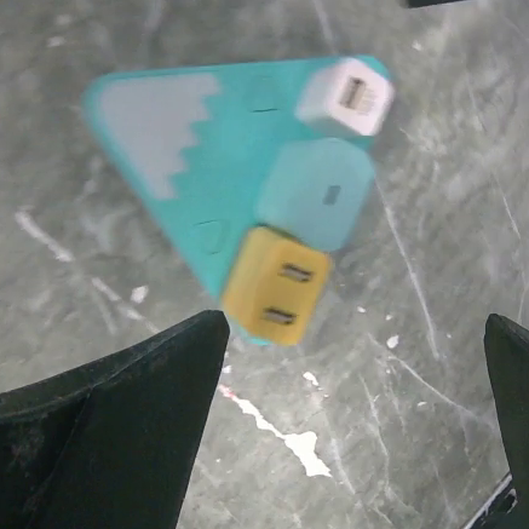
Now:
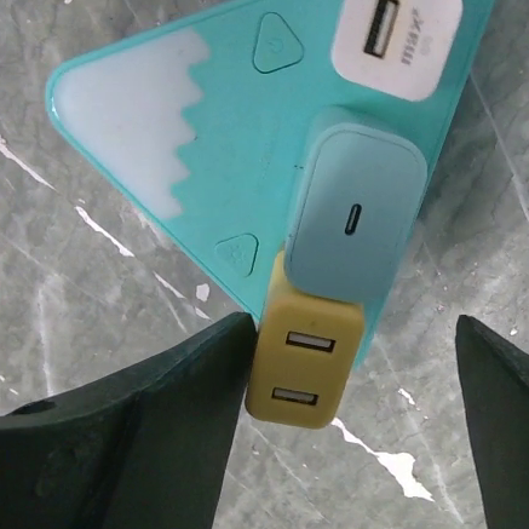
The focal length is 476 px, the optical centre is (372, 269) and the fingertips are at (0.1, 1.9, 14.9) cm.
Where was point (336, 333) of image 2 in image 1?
[315, 268]
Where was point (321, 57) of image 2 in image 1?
[290, 110]
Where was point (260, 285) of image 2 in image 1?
[224, 262]
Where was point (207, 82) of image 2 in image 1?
[215, 109]
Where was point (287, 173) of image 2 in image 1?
[256, 180]
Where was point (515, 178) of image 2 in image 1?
[386, 207]
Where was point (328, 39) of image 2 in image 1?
[295, 101]
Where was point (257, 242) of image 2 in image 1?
[227, 227]
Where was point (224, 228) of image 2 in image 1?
[203, 213]
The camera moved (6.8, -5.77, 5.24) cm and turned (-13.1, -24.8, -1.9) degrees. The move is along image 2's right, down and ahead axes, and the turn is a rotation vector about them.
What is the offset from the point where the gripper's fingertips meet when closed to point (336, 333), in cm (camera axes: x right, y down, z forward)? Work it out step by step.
Match in image 1: (315, 268)
Lens distortion: small
Corrected for the turn = (315, 268) rotated by (13.1, 24.8, 1.9) degrees = (531, 154)
Disparity in x = 531 - 336 = 195 px
Pixels from centre = 531 - 372 = 159 px
Depth = (focal length * move right - pixels from centre * move ahead) / disparity = (476 * 6.8 - 159 * 5.24) / 195 = (3236.8 - 833.16) / 195 = 2403.64 / 195 = 12.3 cm
Right of the camera = (x - centre x) * depth / focal length = (336 - 372) * 12.3 / 476 = -0.9 cm
Down from the camera = (y - centre y) * depth / focal length = (333 - 269) * 12.3 / 476 = 1.7 cm
Offset = (right, down, depth) - fingertips = (-0.9, 1.7, 12.3) - (0.1, 1.9, 14.9) = (-1.0, -0.2, -2.6) cm
If I closed now, would that point be between the fingertips? no
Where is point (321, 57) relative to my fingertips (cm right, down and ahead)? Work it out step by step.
Match in image 1: (290, 110)
Lens distortion: small
Corrected for the turn = (290, 110) rotated by (13.1, 24.8, 1.9) degrees = (512, -30)
Disparity in x = 512 - 321 = 191 px
Pixels from centre = 512 - 372 = 140 px
Depth = (focal length * move right - pixels from centre * move ahead) / disparity = (476 * 6.8 - 140 * 5.24) / 191 = (3236.8 - 733.6) / 191 = 2503.2 / 191 = 13.1 cm
Right of the camera = (x - centre x) * depth / focal length = (321 - 372) * 13.1 / 476 = -1.4 cm
Down from the camera = (y - centre y) * depth / focal length = (57 - 269) * 13.1 / 476 = -5.8 cm
Offset = (right, down, depth) - fingertips = (-1.4, -5.8, 13.1) - (0.1, 1.9, 14.9) = (-1.5, -7.7, -1.8) cm
If I closed now, would that point be between the fingertips? no
